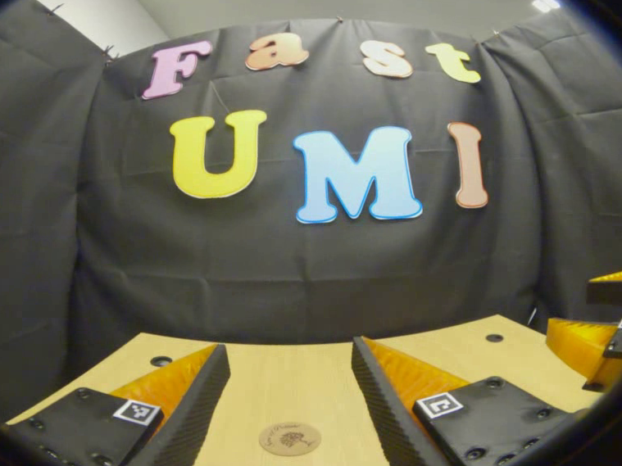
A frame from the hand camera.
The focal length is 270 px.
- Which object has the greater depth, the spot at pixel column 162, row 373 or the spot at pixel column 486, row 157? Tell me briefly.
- The spot at pixel column 486, row 157 lies farther out.
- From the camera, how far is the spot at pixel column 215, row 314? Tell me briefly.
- Depth: 31.9 inches.
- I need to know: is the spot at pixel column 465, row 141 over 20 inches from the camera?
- yes
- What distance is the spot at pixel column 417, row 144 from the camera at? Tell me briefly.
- Its depth is about 33.7 inches.
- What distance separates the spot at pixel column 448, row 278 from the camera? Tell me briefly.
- 32.9 inches from the camera.
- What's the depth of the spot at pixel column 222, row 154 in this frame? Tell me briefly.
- Depth: 32.8 inches.
